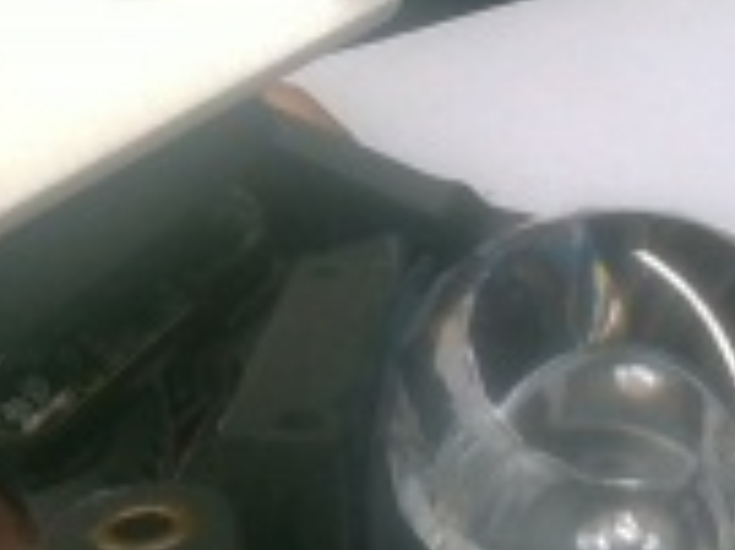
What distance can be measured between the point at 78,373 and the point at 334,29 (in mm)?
57

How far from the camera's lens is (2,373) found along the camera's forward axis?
148 millimetres

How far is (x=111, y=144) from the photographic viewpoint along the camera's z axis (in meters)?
0.113

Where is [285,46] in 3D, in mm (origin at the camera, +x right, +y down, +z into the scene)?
(-8, -23, 120)

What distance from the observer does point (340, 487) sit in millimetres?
75

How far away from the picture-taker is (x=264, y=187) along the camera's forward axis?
17.1cm

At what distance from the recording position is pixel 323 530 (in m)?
0.075

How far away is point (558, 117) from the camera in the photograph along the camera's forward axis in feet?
1.480

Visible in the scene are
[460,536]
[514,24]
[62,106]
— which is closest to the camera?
[460,536]

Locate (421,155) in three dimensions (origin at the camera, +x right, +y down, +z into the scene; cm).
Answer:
(2.2, -4.4, 44.3)

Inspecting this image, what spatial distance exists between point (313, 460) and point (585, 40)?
44.2 cm

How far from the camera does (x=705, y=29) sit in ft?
1.594

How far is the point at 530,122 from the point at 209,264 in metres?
0.307

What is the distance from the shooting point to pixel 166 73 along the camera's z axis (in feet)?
0.383

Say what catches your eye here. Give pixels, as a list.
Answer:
- clear faceted crystal knob [623, 427]

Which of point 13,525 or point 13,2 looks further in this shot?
point 13,525
